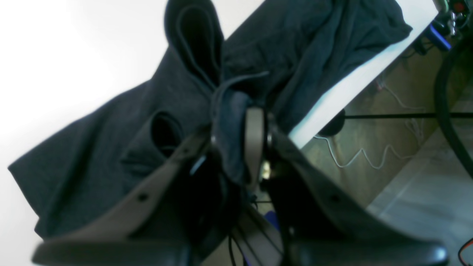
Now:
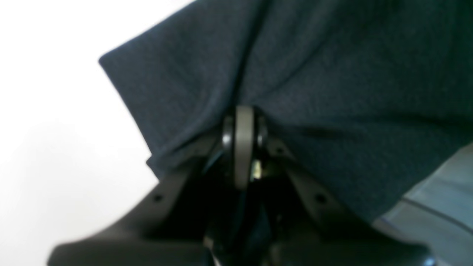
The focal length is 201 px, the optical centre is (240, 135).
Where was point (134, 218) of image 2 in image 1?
on the gripper
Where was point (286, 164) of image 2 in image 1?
on the gripper
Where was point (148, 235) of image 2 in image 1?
on the gripper
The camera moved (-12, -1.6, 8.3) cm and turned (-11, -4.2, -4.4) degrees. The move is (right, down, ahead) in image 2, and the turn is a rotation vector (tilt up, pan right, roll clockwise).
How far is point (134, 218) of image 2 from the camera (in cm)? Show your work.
Match in image 1: it moves with the camera, so can't triangulate
Estimated depth ≈ 5.5 cm
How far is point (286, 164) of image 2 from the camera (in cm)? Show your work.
Match in image 1: it moves with the camera, so can't triangulate
Estimated depth ≈ 8.1 cm
